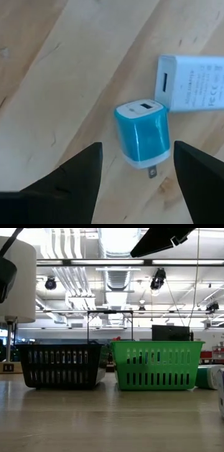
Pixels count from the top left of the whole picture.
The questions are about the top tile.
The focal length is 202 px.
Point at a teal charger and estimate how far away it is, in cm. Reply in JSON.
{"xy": [144, 132], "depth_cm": 11.5}
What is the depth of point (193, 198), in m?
0.083
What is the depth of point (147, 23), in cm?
12.4
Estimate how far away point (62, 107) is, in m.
0.124
